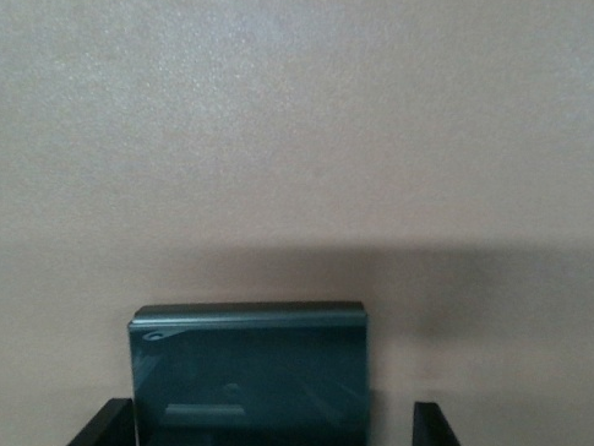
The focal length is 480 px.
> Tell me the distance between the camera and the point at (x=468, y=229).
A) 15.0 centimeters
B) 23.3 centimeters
A
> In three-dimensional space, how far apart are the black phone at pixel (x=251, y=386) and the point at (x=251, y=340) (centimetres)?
1.5 centimeters
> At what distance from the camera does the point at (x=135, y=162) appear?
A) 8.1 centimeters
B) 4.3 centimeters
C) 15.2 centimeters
C
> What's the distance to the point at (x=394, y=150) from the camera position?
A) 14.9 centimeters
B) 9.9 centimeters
A
